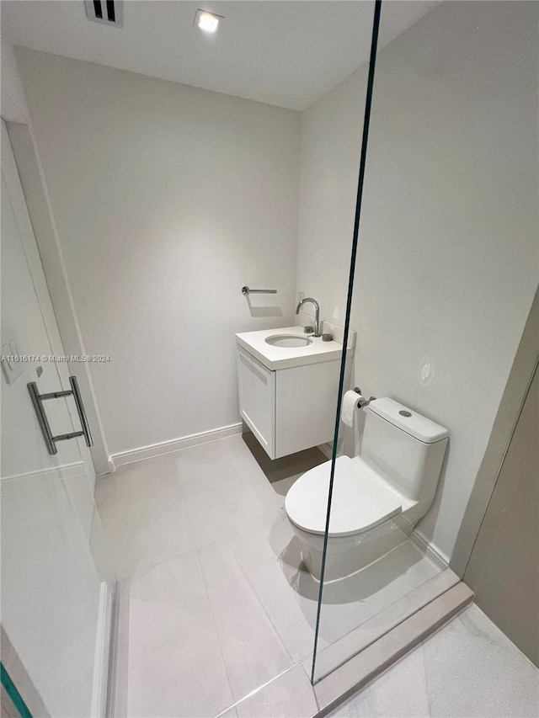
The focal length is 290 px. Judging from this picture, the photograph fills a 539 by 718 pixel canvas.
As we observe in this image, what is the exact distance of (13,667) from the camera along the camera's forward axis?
474 millimetres

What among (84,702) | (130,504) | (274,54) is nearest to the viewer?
(84,702)

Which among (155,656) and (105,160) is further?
(105,160)

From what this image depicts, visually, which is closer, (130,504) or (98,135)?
(98,135)

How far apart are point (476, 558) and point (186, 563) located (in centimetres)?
129

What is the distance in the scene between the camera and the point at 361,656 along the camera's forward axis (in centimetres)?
105

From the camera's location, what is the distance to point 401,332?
1368 millimetres

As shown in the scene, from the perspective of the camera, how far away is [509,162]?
3.07 ft

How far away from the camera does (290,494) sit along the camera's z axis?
1.29 m

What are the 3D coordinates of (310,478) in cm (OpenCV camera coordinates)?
(19, 56, 136)

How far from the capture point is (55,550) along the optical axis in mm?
756

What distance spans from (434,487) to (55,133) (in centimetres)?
240

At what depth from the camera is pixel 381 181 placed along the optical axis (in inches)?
47.7

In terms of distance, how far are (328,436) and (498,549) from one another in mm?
936

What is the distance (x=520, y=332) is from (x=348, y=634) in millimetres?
1255

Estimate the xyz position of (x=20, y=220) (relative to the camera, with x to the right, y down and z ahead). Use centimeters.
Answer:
(-103, -57, 121)

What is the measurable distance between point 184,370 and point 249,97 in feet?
5.50

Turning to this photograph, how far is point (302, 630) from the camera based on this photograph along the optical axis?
1.15 metres

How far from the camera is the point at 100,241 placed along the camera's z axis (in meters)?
1.60

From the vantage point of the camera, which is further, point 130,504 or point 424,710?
point 130,504

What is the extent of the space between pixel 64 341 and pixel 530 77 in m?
2.17

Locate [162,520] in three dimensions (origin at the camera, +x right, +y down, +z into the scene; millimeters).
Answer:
(-596, 905, 1641)

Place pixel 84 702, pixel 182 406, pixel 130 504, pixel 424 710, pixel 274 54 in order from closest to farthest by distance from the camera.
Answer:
pixel 84 702 < pixel 424 710 < pixel 274 54 < pixel 130 504 < pixel 182 406
